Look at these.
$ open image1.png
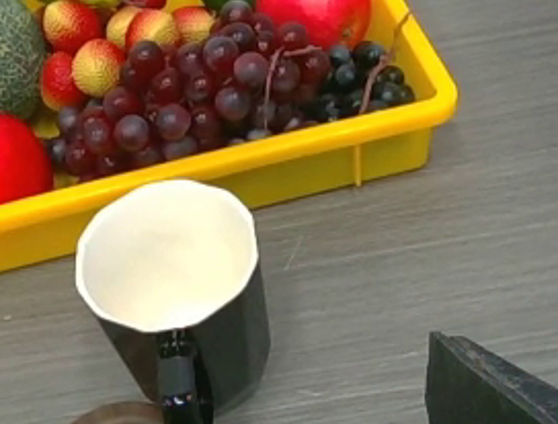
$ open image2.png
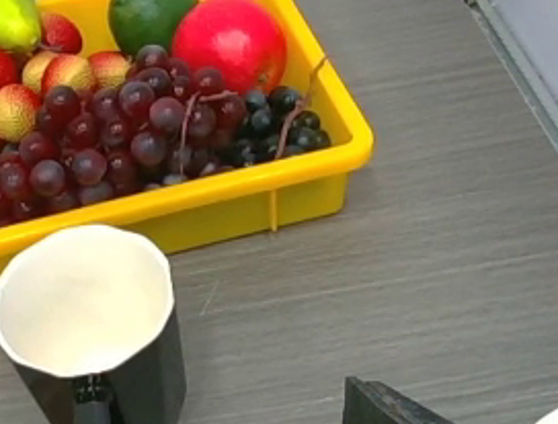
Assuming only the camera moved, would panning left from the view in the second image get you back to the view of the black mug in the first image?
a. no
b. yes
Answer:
b. yes
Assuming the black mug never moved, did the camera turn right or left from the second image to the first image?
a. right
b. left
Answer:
b. left
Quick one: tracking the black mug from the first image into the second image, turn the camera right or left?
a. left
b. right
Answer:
a. left
